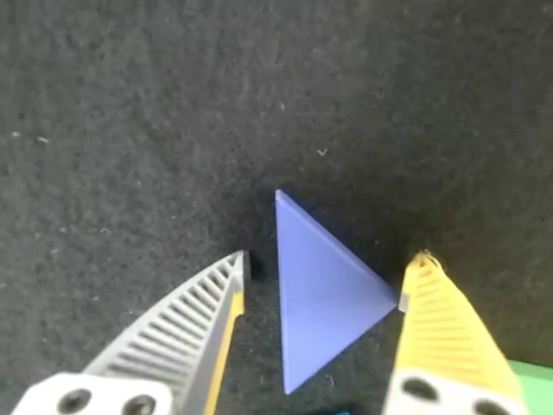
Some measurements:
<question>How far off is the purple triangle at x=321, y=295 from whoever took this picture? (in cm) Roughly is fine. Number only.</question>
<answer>11</answer>
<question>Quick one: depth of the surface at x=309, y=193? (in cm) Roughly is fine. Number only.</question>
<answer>11</answer>
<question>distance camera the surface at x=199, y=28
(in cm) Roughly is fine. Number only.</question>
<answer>10</answer>
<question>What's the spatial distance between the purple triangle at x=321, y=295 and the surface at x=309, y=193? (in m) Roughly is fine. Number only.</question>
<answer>0.03</answer>
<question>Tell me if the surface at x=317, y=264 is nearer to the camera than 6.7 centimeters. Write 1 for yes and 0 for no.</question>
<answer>0</answer>
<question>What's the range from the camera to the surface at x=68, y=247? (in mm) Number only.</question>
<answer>116</answer>
